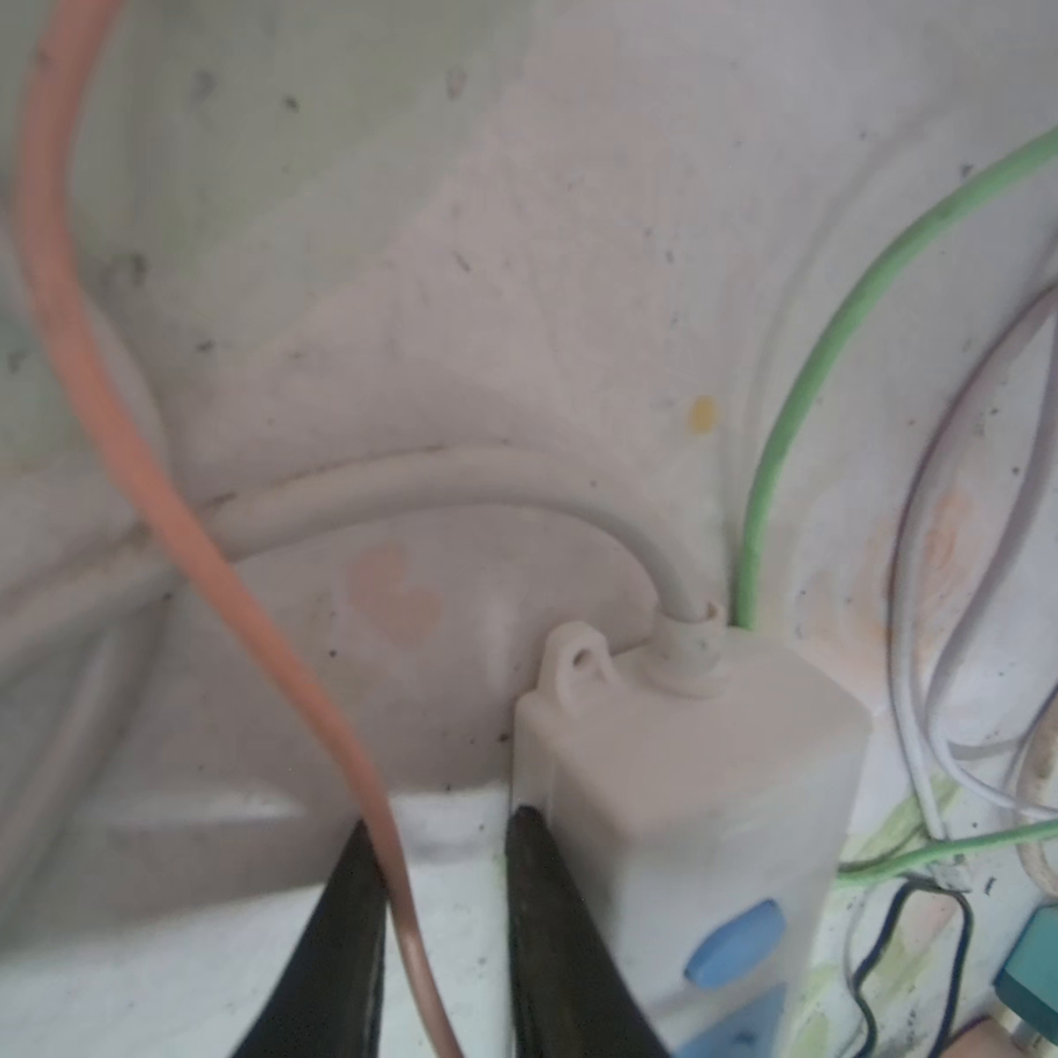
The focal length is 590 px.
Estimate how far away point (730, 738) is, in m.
0.086
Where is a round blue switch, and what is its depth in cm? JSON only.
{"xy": [733, 949], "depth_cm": 9.0}
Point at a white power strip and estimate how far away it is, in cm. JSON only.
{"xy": [693, 799], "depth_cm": 7.8}
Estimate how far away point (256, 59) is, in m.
0.060
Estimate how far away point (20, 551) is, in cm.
6.4
